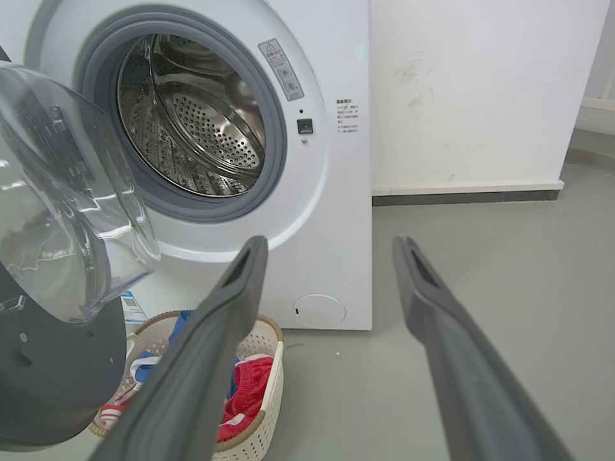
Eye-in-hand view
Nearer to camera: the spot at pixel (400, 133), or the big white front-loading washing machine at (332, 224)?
The big white front-loading washing machine at (332, 224) is closer to the camera.
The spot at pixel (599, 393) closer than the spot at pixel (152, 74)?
Yes
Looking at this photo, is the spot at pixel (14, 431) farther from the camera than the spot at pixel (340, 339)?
No
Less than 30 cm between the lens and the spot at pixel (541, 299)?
No
